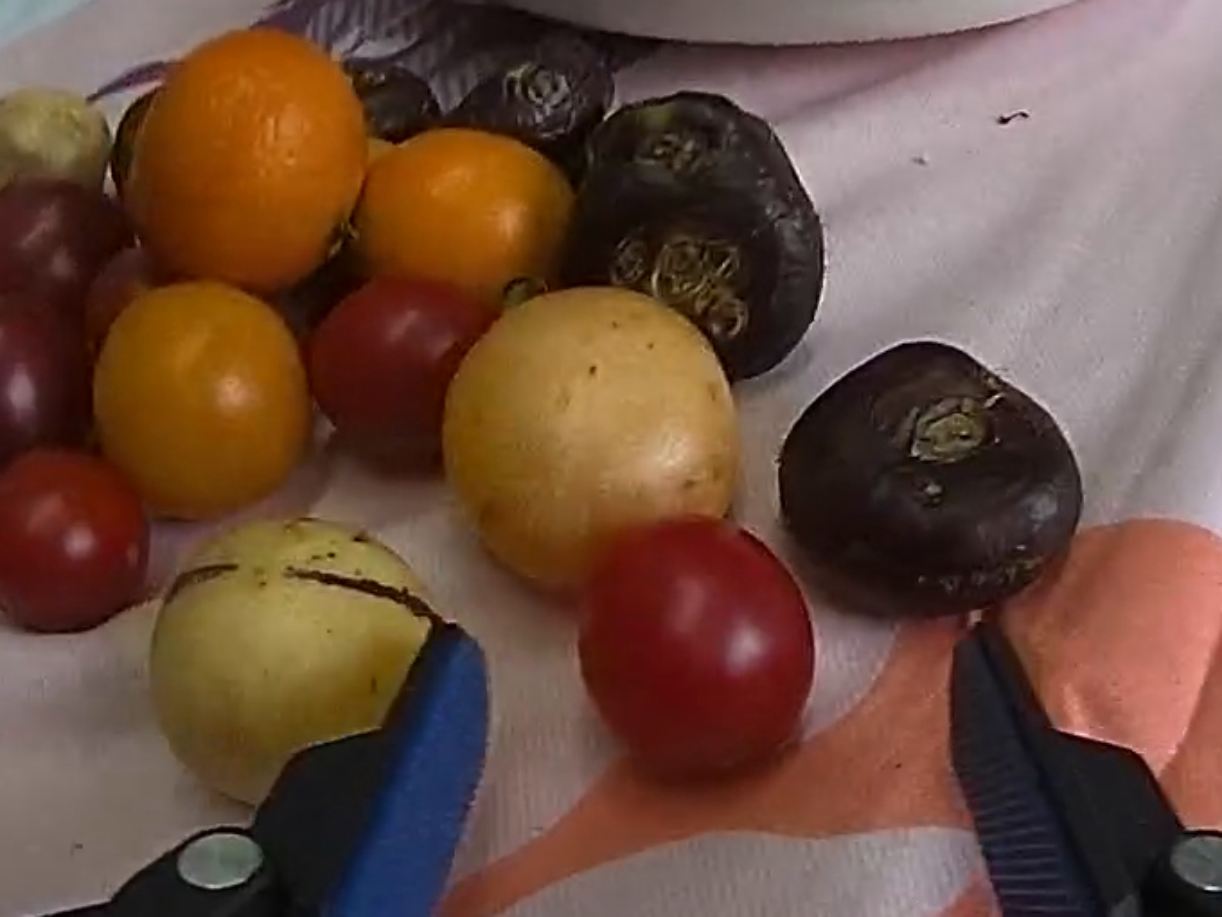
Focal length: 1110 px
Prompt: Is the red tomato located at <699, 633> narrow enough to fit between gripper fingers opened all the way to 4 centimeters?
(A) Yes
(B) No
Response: (A)

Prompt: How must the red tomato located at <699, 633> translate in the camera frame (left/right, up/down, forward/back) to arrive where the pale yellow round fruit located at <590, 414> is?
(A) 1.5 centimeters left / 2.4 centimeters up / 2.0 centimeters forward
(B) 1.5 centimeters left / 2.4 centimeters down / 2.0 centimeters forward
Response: (A)

